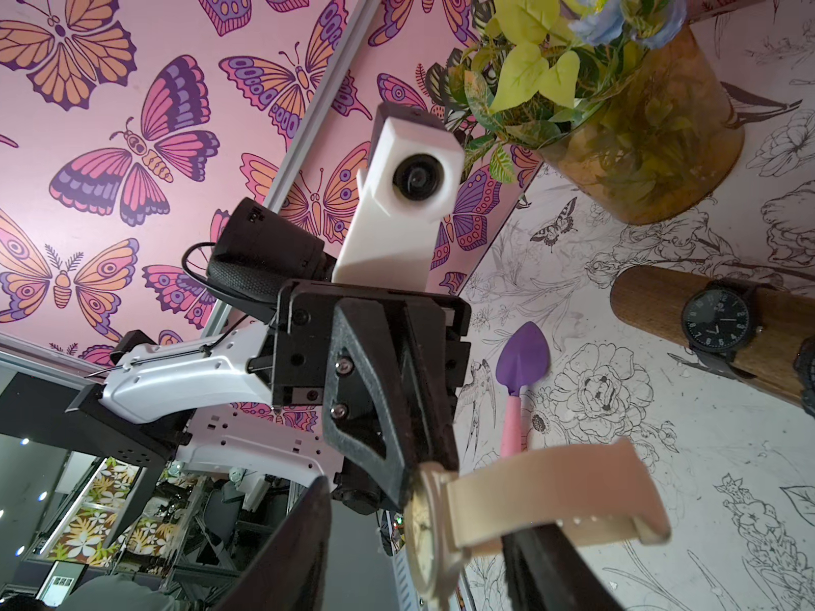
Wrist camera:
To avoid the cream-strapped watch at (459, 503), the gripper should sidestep left.
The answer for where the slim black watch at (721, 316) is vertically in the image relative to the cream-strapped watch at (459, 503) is up.
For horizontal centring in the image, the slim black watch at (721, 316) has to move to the left.
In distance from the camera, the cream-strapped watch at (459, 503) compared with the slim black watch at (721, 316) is closer.
